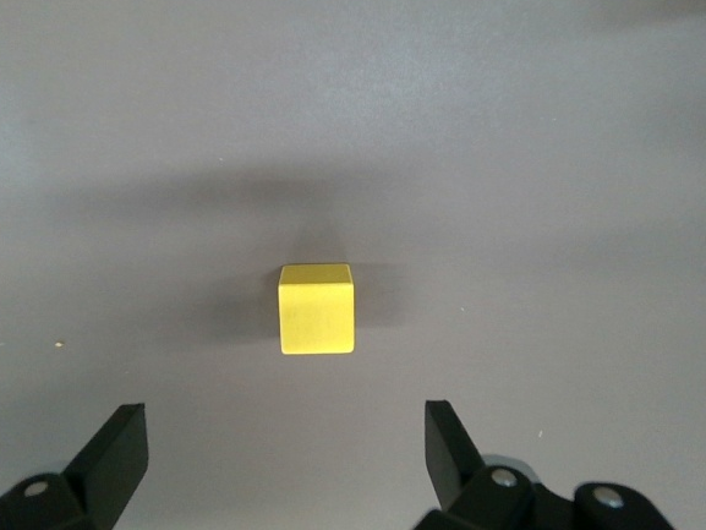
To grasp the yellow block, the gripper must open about 4.9 centimetres.
